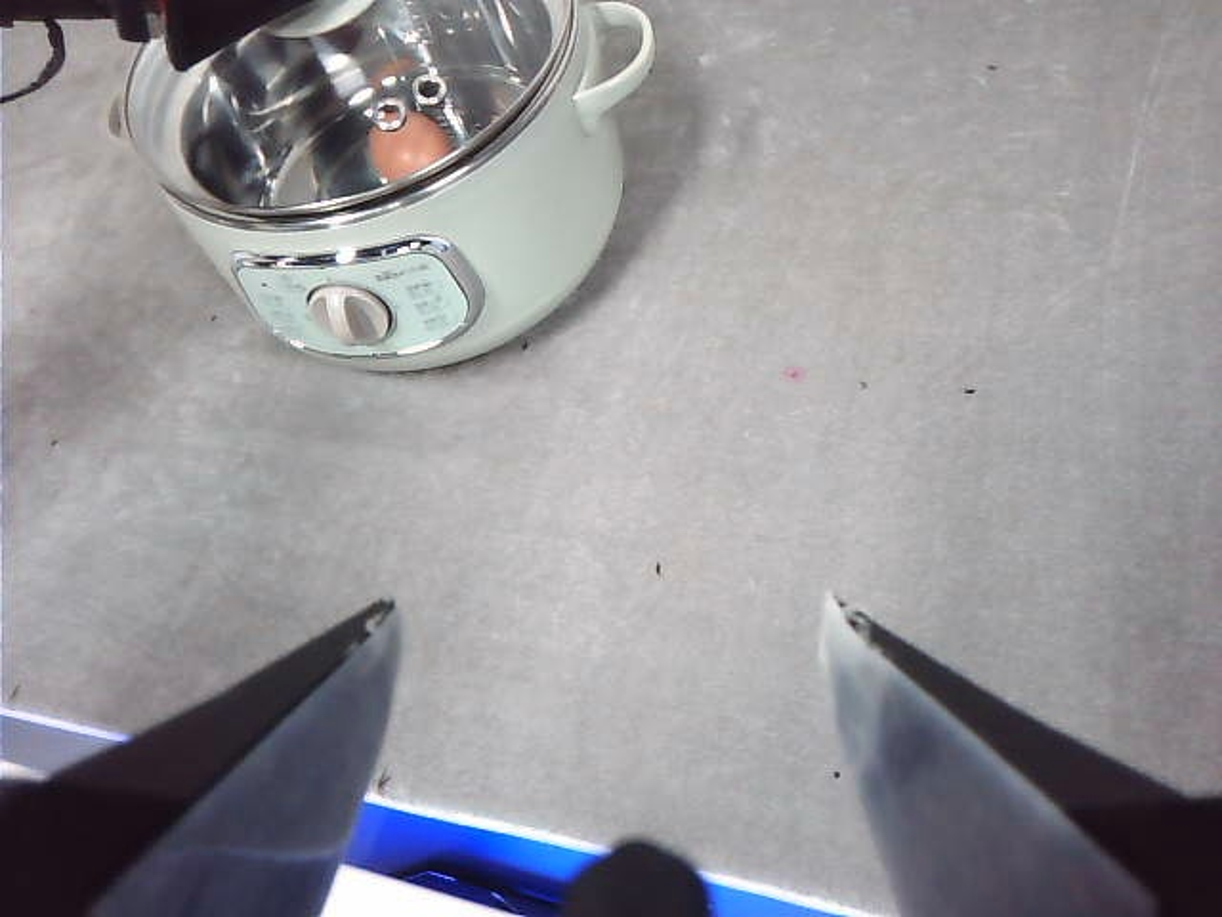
(1) What width must the gripper clear to close on the knob at (350, 314) in millimeters?
Solution: Roughly 38 mm.
(2) what is distance of the pot at (340, 218) to the camera
Give it in millimeters.
Solution: Roughly 384 mm.
